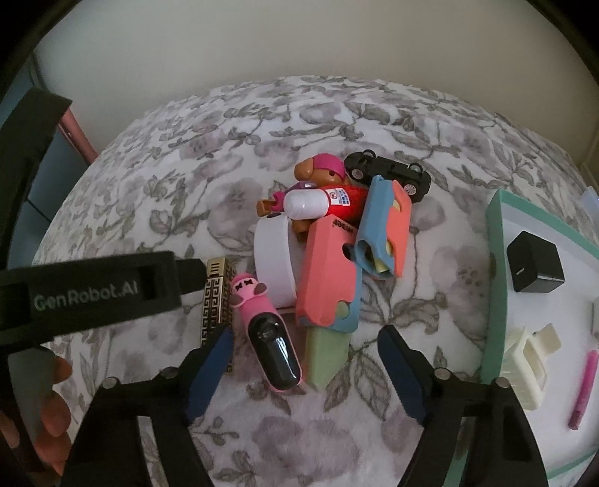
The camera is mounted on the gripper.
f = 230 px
### Determine the physical width of the pink lighter @ column 265, row 325. [millimetres]
18

